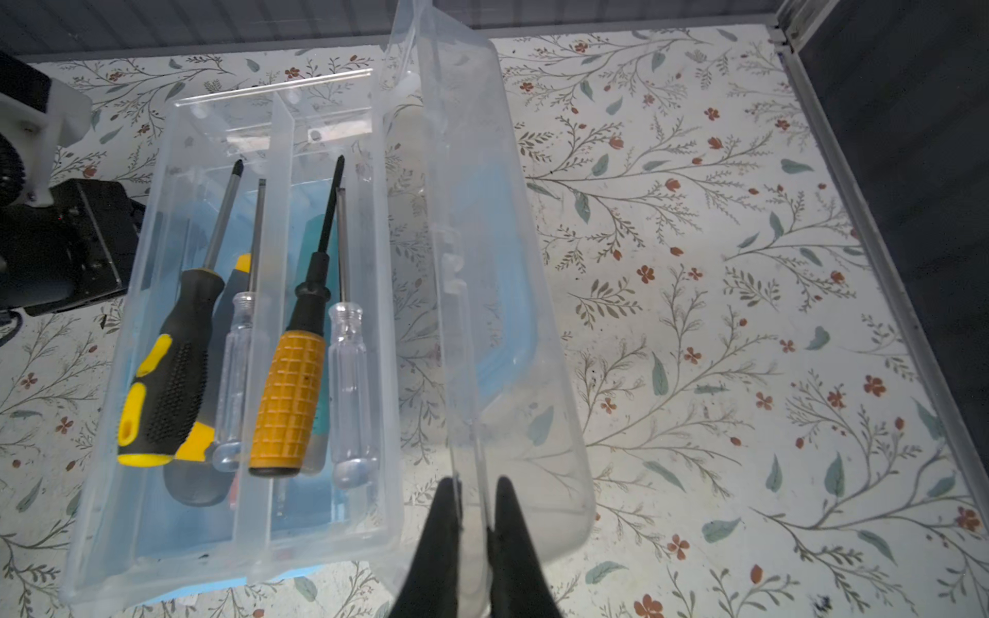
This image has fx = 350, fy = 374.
Input: Within the frame, could more equal-width items be lined up side by side to the right of the handle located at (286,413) than to its left?
Output: yes
Input: If the camera swivels sideways, in which direction, left or right, is the handle lost before it is ever centred?
Output: right
